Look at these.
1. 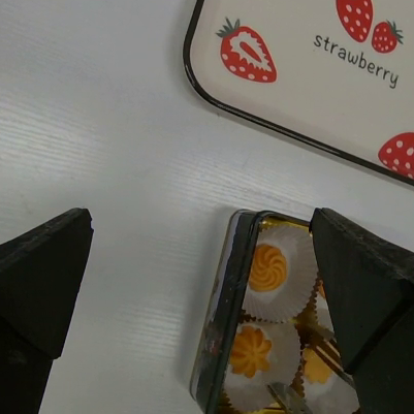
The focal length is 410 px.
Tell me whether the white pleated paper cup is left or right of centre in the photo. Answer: right
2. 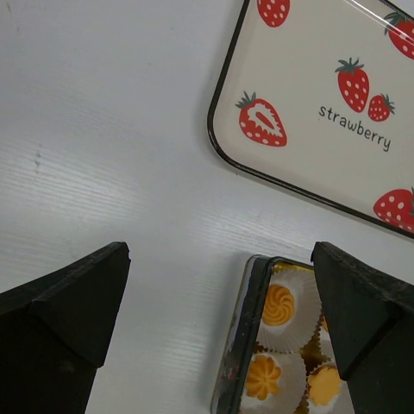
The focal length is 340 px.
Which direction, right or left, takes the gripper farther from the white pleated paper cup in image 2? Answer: left
